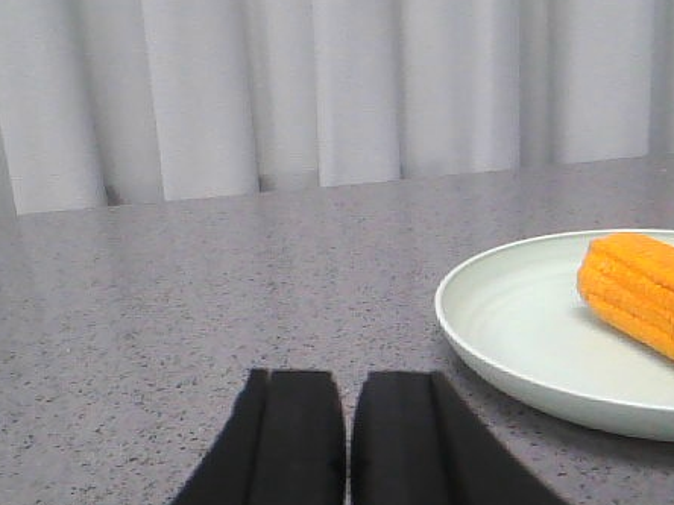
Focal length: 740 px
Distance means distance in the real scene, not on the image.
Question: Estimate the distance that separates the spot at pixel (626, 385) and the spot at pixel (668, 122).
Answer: Roughly 492 mm

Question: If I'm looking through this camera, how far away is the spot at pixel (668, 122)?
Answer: Roughly 720 mm

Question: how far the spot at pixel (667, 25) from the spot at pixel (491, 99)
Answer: Roughly 181 mm

